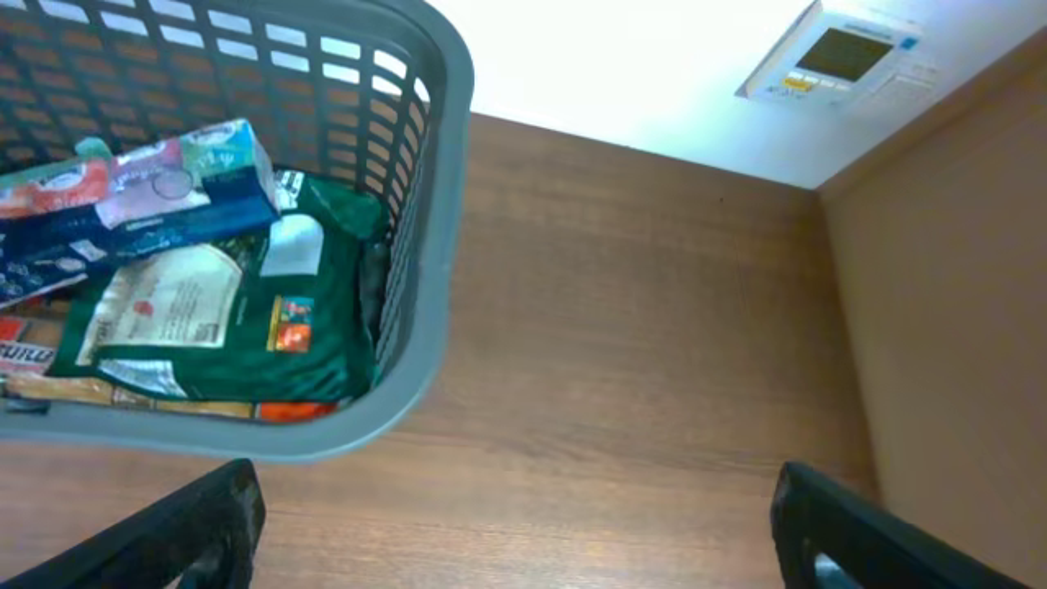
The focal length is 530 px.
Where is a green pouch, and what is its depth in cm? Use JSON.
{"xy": [223, 321], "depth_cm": 38.9}
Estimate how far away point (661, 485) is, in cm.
55.6
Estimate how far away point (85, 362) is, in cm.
38.9
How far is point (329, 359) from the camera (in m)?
0.40
